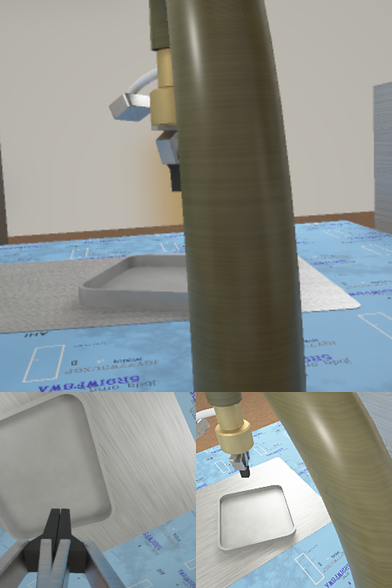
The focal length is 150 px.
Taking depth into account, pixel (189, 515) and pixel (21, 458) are 301 millimetres apart.
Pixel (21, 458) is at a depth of 217 millimetres.
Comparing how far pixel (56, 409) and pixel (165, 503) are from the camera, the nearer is pixel (56, 409).
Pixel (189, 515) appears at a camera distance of 308 millimetres.
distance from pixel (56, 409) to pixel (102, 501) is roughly 156 millimetres
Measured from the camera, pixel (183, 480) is 270 millimetres away.
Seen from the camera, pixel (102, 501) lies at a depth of 268 millimetres.
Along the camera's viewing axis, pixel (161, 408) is 217 millimetres out.
